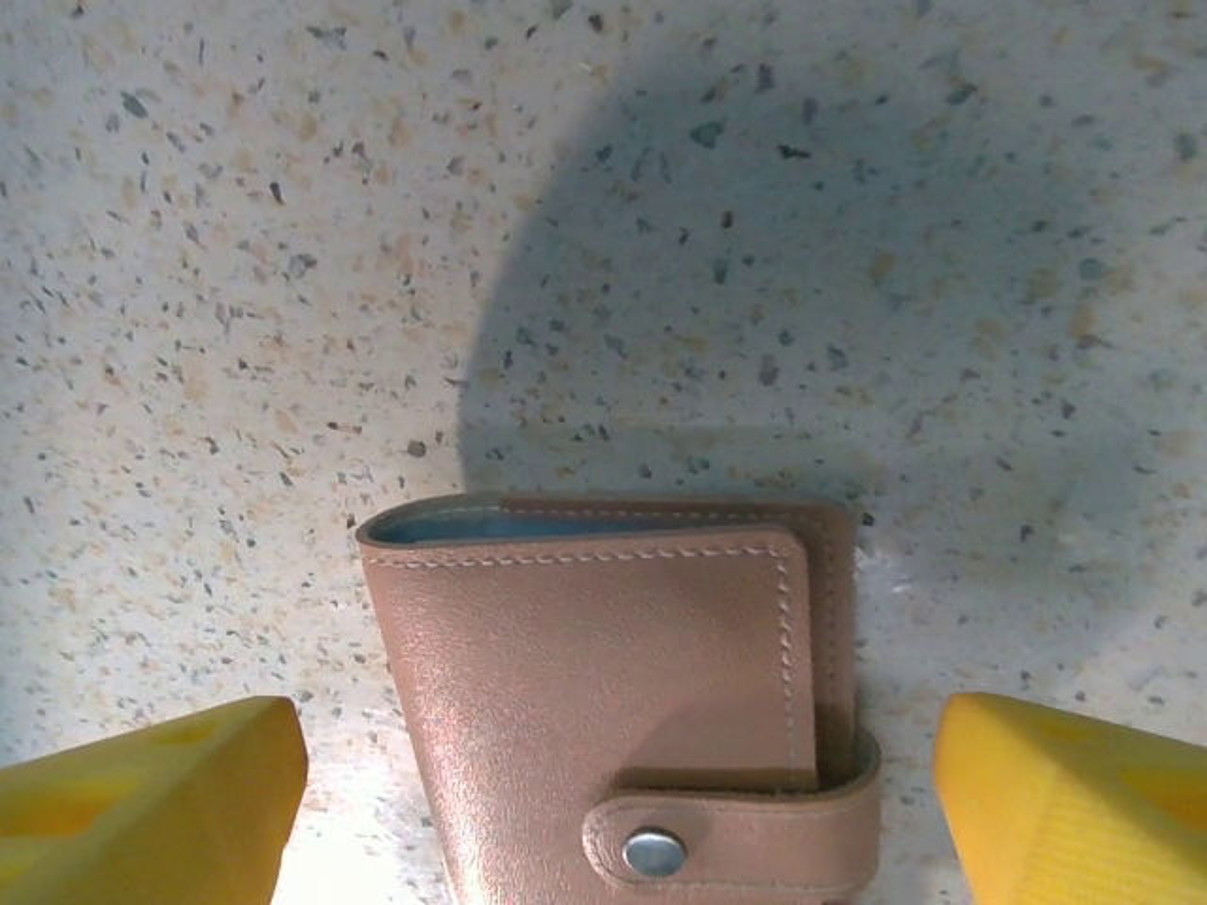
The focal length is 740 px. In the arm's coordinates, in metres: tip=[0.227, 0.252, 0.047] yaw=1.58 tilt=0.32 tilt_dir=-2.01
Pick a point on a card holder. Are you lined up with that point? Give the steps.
Card holder: pixel (604, 681)
Spot straight below the gripper: (650, 658)
Offset right in the image ~ -0.007 m
Offset up in the image ~ -0.005 m
Image right, in the arm's axes = (cos(yaw), sin(yaw)) = (cos(1.58), sin(1.58)) = (-0.009, 1.000)
Image up, in the arm's axes = (-sin(yaw), cos(yaw)) = (-1.000, -0.009)
Move = offset right * image right + offset up * image up = -0.007 * (-0.009, 1.000) + (-0.005) * (-1.000, -0.009) = (0.005, -0.007) m
Goal = tip + move = (0.227, 0.252) + (0.005, -0.007) = (0.232, 0.245) m
Length of the move = sqrt(0.005**2 + (-0.007)**2) = 0.009 m
Lined up (within 0.02 m)? 0.009 < 0.02, so yes
